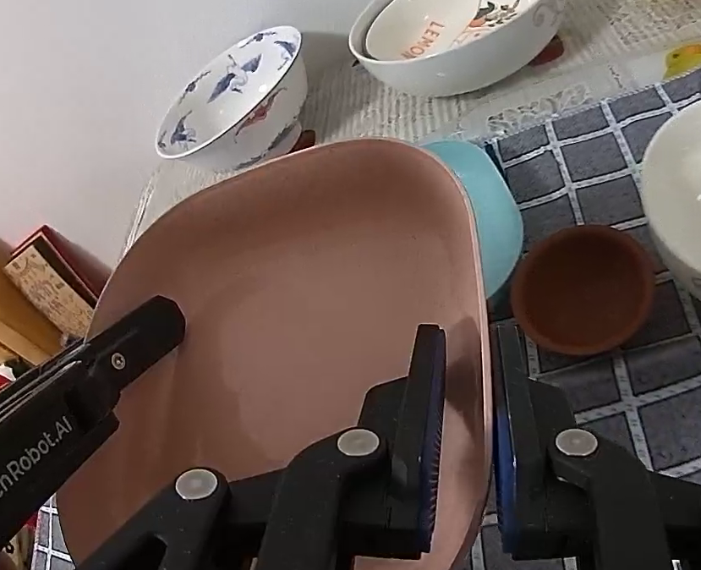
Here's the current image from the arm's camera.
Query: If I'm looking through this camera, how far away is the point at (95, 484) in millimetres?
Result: 152 millimetres
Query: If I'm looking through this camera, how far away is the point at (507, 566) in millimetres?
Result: 212 millimetres
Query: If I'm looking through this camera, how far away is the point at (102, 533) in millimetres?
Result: 143 millimetres
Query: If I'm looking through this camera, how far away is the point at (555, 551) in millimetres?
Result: 66 millimetres
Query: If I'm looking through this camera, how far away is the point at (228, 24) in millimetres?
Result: 520 millimetres
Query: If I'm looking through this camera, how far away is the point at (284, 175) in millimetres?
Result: 171 millimetres
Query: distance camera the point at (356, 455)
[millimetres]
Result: 80 millimetres
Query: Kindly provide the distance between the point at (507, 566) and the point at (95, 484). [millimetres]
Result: 177 millimetres
